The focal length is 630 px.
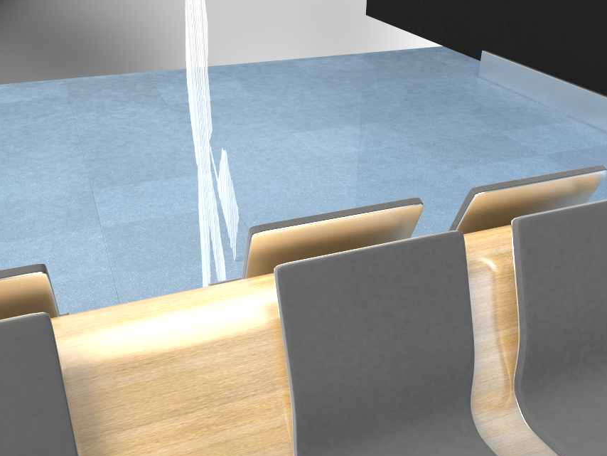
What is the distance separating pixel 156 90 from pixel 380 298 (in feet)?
15.0

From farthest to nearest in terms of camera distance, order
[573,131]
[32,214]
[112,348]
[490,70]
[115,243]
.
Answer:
[490,70]
[573,131]
[32,214]
[115,243]
[112,348]

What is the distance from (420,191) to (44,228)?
2.16 metres

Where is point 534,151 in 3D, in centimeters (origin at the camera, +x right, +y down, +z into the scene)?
(162, -54, 443)

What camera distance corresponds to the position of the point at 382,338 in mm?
1500

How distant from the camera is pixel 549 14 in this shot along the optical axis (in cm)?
563

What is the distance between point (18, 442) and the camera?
124 cm

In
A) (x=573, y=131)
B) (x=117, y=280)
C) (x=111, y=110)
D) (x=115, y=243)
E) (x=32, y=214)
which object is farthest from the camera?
(x=111, y=110)

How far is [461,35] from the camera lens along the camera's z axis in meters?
6.86

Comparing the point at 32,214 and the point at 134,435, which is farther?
the point at 32,214

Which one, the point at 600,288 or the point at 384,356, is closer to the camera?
the point at 384,356

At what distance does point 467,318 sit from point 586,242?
411 mm

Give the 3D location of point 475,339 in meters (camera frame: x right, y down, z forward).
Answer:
(0.46, 0.30, 1.68)

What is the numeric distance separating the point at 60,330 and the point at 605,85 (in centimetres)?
505

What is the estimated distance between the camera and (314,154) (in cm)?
433

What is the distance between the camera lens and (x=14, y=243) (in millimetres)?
3237

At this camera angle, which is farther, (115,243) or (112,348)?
(115,243)

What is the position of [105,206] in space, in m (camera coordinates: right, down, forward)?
(-1.13, -0.12, 3.61)

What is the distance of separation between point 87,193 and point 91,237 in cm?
55

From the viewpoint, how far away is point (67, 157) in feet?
13.9

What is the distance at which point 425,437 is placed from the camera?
5.28ft

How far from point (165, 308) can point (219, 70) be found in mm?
5102

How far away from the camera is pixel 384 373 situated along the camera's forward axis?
151 centimetres
